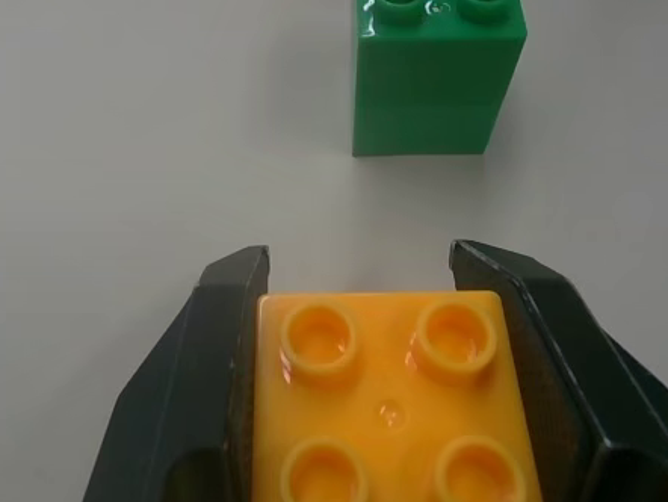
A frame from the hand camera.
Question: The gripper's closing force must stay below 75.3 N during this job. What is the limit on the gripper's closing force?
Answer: The closing force must stay below 75.3 N.

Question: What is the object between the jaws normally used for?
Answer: It is normally used for building things by stacking it with other toy bricks.

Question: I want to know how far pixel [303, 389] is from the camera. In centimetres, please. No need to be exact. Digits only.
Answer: 7

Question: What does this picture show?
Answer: It shows a yellow-orange studded block between two black gripper jaws, with a green block beyond it on a light surface.

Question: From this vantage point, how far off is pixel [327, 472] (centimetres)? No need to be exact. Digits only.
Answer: 7

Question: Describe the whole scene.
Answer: Two dark gripper jaws are on either side of a yellow-orange toy block with round studs on top. A green toy block stands further ahead on a plain pale grey surface.

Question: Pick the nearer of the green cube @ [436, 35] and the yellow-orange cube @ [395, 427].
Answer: yellow-orange cube

